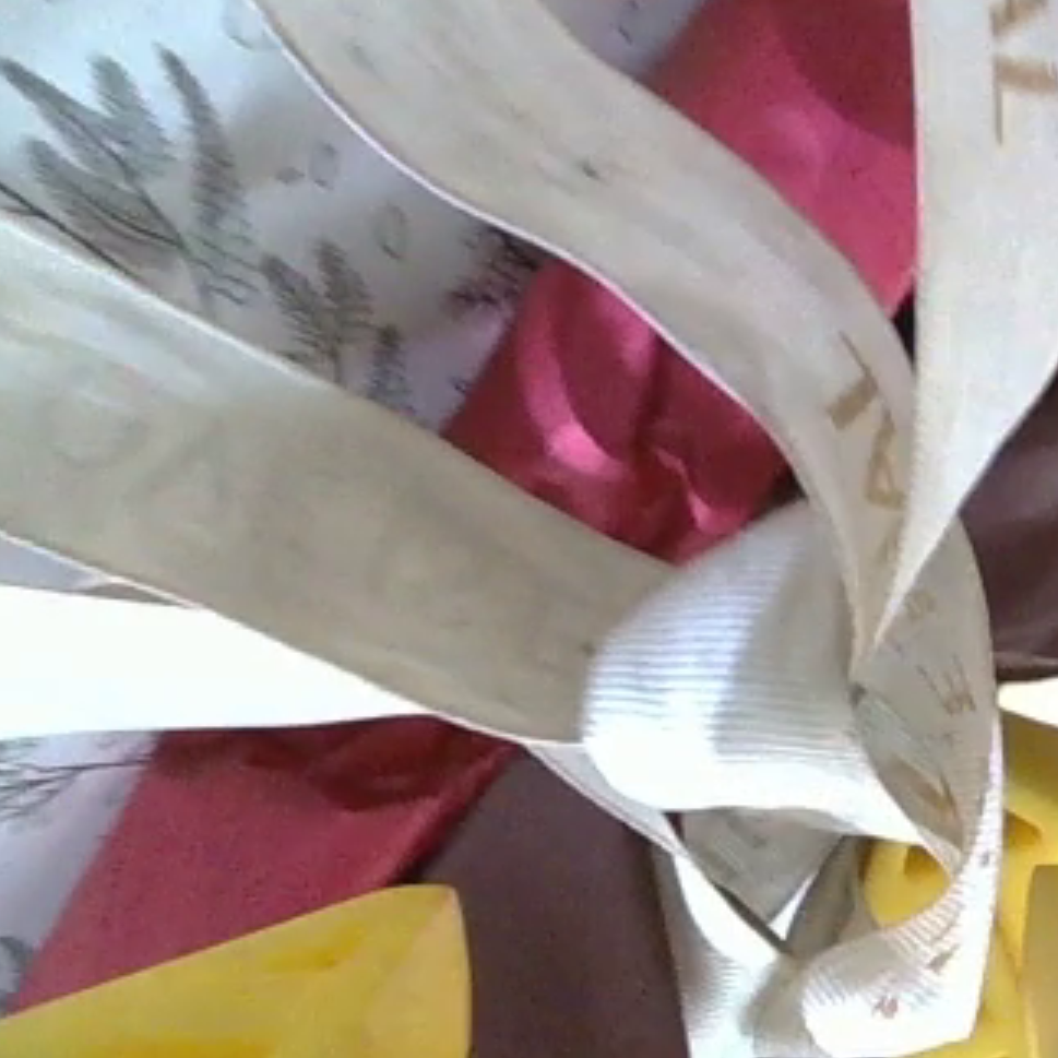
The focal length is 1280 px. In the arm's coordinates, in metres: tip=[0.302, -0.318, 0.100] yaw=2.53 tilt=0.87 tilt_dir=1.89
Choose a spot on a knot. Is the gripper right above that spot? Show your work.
Knot: at (751, 666)
Where the gripper would land: (354, 544)
Offset right in the image ≈ 0.016 m
Offset up in the image ≈ 0.001 m
Image right, in the arm's axes = (cos(yaw), sin(yaw)) = (cos(2.53), sin(2.53)) = (-0.819, 0.574)
Image up, in the arm's axes = (-sin(yaw), cos(yaw)) = (-0.574, -0.819)
Move = offset right * image right + offset up * image up = 0.016 * (-0.819, 0.574) + 0.001 * (-0.574, -0.819) = (-0.014, 0.008) m
New position = tip + move = (0.302, -0.318) + (-0.014, 0.008) = (0.288, -0.310) m
Length of the move = sqrt((-0.014)^2 + 0.008^2) = 0.016 m
Lined up (within 0.02 m)? 0.016 < 0.02, so yes
